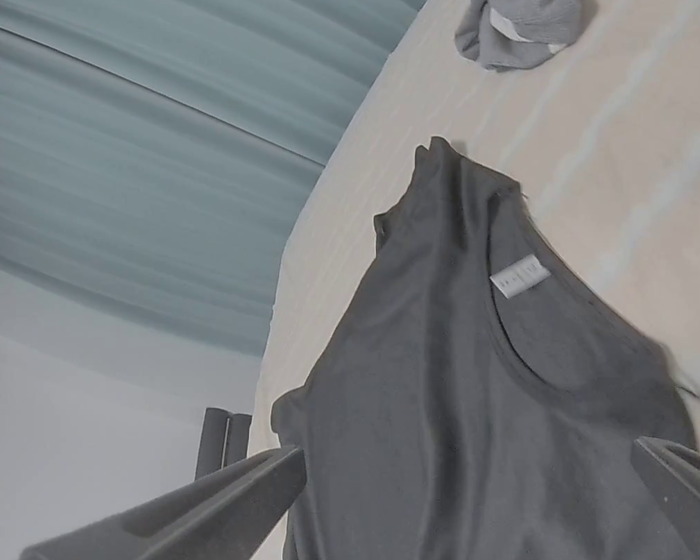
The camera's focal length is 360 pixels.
Out of the spot at (x=685, y=164) and the spot at (x=275, y=11), which is closer in?
Between the spot at (x=685, y=164) and the spot at (x=275, y=11), the one closer to the camera is the spot at (x=685, y=164).
Quick one: the spot at (x=440, y=229) or the spot at (x=134, y=277), which is farther out from the camera?
Of the spot at (x=134, y=277) and the spot at (x=440, y=229), the camera is farther from the spot at (x=134, y=277).
distance the spot at (x=322, y=200) and the spot at (x=280, y=223)
As the crow flies, the spot at (x=322, y=200) to the spot at (x=280, y=223) is 84.8 centimeters.
What's the as-the-crow-flies distance from the spot at (x=685, y=164) to the spot at (x=458, y=286)?
From the spot at (x=685, y=164) to the spot at (x=458, y=286) it is 18.3 centimeters.
Checking: how far is the spot at (x=322, y=200) from my camera right now?
The camera sees the spot at (x=322, y=200) at a depth of 109.3 centimeters.
